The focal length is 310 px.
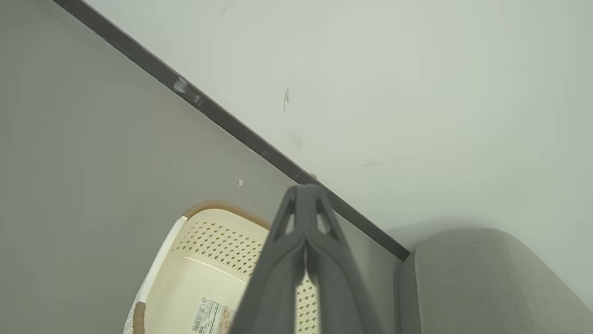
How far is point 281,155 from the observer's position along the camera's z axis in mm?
772

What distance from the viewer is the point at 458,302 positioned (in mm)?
628

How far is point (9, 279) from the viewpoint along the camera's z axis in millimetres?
377

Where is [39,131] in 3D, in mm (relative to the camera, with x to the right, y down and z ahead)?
(-396, -54, 475)

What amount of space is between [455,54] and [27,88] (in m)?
0.712

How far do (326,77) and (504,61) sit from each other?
31.6 centimetres

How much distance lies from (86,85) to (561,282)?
3.488ft

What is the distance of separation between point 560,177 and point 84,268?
0.885 m

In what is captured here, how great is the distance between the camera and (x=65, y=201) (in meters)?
0.456

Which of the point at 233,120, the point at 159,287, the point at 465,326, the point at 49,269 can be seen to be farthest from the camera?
the point at 233,120

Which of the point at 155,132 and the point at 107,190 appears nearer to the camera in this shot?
the point at 107,190

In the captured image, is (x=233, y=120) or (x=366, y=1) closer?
(x=366, y=1)

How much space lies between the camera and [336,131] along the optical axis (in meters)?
0.688

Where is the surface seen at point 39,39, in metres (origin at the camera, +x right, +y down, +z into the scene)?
(-0.463, -0.228, 0.541)

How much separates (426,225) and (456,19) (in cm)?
54.8

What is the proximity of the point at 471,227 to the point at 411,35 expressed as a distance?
21.27 inches

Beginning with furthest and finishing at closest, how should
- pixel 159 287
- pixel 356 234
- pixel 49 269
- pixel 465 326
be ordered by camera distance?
pixel 356 234
pixel 465 326
pixel 159 287
pixel 49 269

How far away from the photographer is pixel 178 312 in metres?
0.476

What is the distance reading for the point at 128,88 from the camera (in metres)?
0.618

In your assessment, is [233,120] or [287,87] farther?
[233,120]

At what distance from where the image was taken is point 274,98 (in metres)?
0.666

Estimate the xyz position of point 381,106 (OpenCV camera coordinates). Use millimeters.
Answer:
(172, -123, 617)

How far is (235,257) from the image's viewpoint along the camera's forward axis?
1.751 feet
